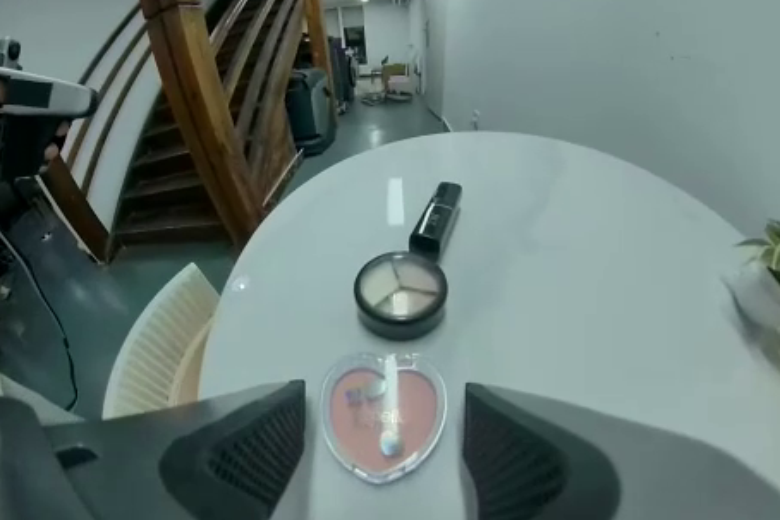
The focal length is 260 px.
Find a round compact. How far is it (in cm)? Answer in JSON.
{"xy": [399, 287], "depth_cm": 13.5}
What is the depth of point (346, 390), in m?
0.115
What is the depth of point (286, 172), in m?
1.807
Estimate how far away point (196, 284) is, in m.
0.279
